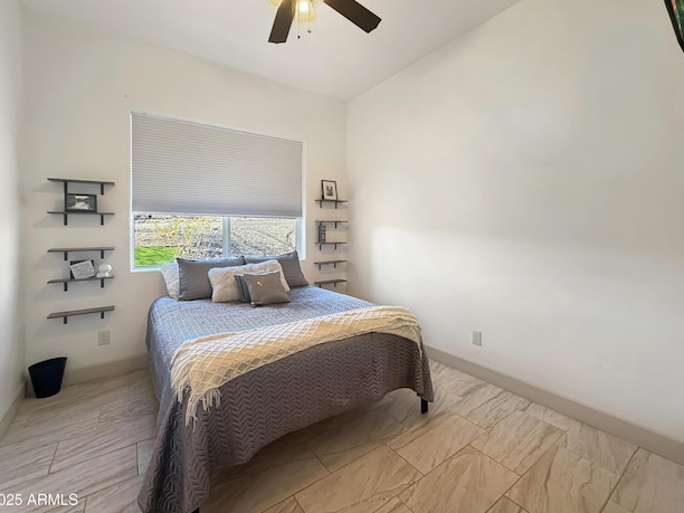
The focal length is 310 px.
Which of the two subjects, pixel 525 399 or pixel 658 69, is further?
pixel 525 399

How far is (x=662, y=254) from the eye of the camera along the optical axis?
5.59ft

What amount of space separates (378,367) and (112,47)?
329 cm

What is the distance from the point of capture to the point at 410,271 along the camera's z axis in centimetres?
320

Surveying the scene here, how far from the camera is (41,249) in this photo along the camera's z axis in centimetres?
240

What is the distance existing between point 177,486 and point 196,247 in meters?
2.34

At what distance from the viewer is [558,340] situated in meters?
2.14

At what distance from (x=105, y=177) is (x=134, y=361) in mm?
1591

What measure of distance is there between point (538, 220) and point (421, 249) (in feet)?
3.52

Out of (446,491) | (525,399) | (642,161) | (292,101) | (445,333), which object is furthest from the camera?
(292,101)

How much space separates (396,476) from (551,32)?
2.89m

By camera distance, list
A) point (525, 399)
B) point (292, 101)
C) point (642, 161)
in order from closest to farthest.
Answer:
point (642, 161) → point (525, 399) → point (292, 101)

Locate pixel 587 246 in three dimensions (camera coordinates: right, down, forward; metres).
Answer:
(1.57, -0.06, 1.98)

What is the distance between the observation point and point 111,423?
2.01m

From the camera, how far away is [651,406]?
5.77 ft

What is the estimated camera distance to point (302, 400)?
5.17 feet

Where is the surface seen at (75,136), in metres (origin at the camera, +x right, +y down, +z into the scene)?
(-2.11, -0.95, 2.49)

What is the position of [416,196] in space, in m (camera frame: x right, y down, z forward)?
(0.74, -0.60, 3.08)

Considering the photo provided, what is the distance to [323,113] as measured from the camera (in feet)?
12.4

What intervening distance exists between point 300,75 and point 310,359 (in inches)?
117

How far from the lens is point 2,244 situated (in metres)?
1.96

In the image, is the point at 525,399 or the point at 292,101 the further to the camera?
the point at 292,101

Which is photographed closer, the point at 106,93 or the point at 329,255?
the point at 106,93
